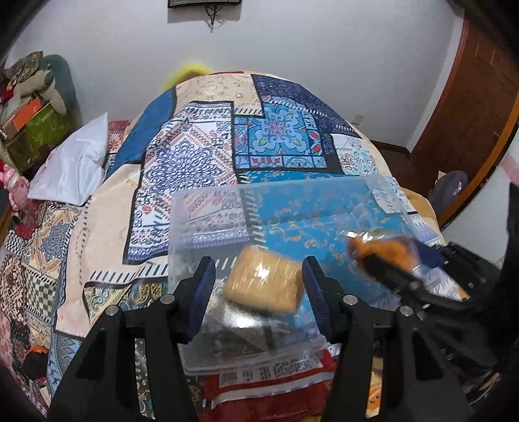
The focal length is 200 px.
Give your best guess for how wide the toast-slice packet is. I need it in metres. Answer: ~0.052 m.
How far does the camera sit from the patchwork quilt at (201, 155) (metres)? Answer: ~0.346 m.
